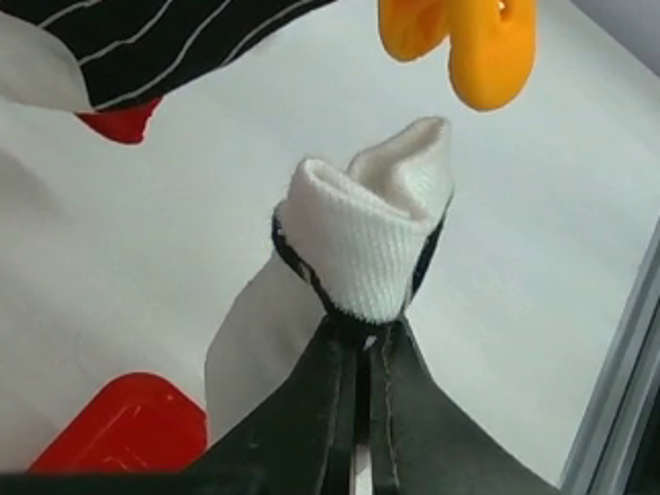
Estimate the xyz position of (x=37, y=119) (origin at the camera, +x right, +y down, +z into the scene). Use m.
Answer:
(-0.166, -0.072, 0.455)

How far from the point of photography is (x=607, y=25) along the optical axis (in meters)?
0.737

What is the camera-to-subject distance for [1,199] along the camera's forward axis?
1.402 feet

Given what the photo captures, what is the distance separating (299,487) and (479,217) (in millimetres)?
499

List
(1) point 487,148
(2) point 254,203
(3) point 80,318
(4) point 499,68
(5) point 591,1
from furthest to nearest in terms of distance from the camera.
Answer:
(5) point 591,1, (1) point 487,148, (2) point 254,203, (3) point 80,318, (4) point 499,68

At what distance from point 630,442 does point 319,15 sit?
14.23 inches

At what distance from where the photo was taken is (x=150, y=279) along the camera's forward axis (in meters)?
0.442

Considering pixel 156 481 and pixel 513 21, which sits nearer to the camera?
pixel 156 481

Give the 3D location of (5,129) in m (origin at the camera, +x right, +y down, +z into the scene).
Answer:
(-0.180, -0.065, 0.444)

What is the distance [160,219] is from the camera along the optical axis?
18.09 inches

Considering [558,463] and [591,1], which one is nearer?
[558,463]

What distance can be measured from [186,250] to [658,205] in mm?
401

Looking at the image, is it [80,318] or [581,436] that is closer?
[80,318]

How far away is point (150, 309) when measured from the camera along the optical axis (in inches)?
17.12

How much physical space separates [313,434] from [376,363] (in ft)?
0.093

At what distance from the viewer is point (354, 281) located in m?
0.124

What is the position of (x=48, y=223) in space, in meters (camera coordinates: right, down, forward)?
(-0.151, -0.013, 0.432)

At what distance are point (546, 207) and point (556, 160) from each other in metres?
0.048

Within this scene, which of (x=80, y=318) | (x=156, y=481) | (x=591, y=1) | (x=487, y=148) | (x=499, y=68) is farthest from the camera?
(x=591, y=1)

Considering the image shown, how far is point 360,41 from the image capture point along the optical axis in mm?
583

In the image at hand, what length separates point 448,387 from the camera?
0.491 meters

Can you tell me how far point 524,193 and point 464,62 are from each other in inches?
19.81

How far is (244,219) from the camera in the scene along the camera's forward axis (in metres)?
0.482
